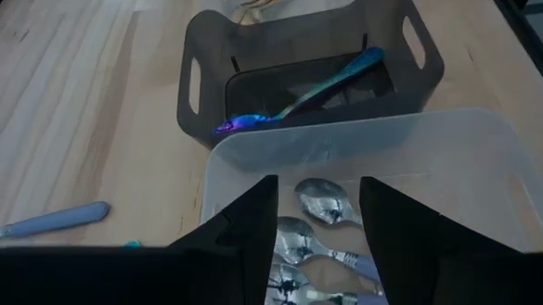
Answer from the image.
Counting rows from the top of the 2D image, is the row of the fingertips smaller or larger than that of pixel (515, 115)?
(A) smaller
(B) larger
B

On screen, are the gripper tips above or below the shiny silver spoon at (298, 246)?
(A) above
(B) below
A

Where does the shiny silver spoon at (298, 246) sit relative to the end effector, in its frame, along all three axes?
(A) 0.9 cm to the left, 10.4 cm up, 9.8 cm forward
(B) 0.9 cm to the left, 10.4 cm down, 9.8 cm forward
B

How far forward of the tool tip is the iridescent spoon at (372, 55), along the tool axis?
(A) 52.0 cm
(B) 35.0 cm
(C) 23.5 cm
C

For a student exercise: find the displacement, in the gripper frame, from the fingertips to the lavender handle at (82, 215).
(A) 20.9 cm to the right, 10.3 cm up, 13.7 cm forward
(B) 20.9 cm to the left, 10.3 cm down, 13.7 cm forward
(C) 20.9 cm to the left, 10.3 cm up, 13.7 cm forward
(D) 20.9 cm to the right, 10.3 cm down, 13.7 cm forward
B

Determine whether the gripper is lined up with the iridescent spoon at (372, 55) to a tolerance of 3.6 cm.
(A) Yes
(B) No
B

